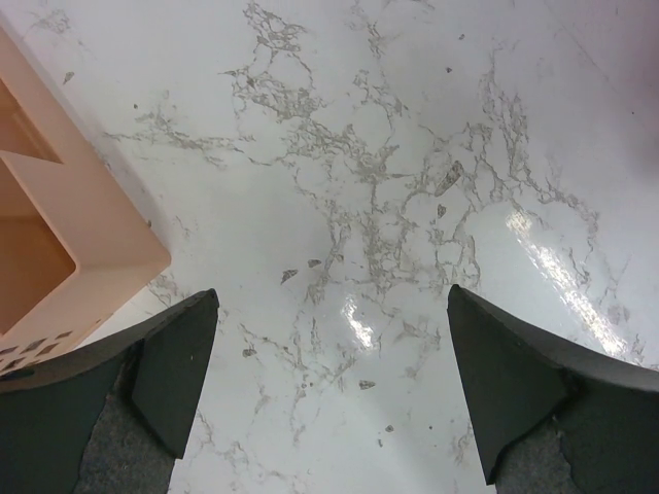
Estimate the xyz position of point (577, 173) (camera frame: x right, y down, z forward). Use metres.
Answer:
(0.152, -0.047, 0.252)

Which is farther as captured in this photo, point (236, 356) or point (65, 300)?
point (236, 356)

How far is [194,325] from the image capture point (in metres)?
0.124

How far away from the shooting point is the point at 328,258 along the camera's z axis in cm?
27.7

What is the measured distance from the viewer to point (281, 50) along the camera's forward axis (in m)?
0.279

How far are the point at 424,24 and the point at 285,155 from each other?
127mm

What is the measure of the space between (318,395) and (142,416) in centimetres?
20.0

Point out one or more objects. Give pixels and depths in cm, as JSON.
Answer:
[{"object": "peach basket", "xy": [62, 237], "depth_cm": 20.8}]

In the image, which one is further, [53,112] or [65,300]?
[53,112]

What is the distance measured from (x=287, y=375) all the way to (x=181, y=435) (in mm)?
171

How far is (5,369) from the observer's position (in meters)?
0.260

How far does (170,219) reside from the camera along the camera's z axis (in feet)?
0.964

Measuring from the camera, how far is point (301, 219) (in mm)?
279

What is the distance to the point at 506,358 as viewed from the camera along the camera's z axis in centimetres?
9.9

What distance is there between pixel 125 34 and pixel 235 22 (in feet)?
0.283

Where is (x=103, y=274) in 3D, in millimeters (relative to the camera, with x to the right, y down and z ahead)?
(-130, 15, 225)

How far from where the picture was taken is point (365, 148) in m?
0.272

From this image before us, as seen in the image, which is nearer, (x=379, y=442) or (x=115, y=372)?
(x=115, y=372)
